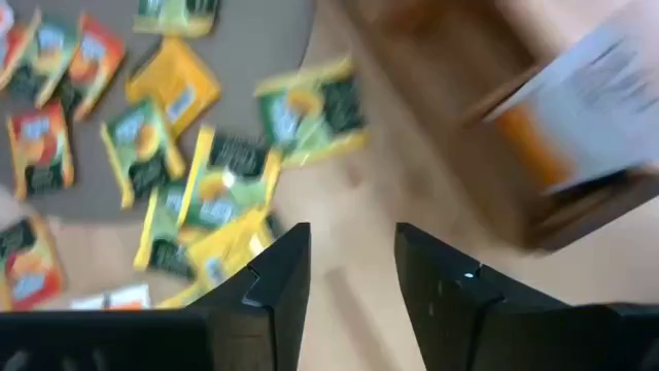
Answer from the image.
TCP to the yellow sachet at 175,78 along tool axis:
0.190 meters
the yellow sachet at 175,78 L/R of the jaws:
left
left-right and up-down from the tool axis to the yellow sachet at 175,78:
left 0.135 meters, up 0.041 meters
